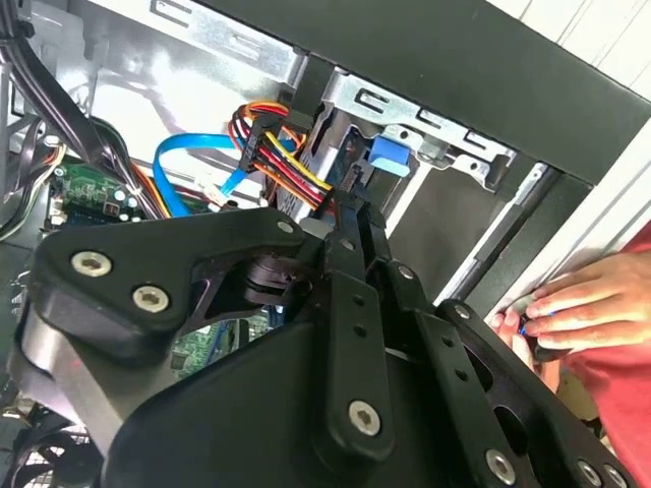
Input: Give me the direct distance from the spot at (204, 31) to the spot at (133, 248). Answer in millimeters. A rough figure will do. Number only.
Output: 82
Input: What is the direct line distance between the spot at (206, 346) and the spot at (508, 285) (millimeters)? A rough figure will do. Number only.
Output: 313
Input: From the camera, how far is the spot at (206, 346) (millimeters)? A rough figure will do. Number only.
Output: 411
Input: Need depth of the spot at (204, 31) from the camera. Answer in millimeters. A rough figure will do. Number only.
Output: 124
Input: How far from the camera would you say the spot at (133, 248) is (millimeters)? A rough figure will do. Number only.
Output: 77
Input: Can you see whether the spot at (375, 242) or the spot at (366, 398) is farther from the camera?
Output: spot at (375, 242)
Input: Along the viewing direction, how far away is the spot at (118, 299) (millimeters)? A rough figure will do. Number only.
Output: 66
